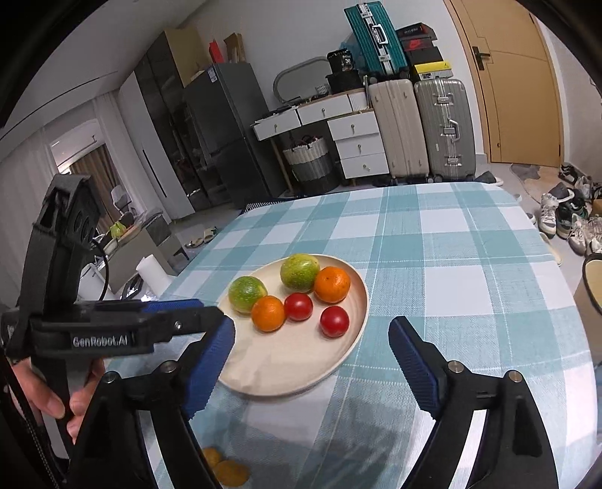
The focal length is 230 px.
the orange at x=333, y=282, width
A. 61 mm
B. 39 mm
B. 39 mm

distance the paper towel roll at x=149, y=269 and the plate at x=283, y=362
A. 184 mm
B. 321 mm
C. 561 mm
C. 561 mm

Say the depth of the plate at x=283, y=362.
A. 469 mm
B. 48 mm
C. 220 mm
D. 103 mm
C. 220 mm

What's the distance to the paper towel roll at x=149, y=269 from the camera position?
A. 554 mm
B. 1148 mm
A. 554 mm

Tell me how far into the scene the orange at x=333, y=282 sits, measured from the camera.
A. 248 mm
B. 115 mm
A. 248 mm

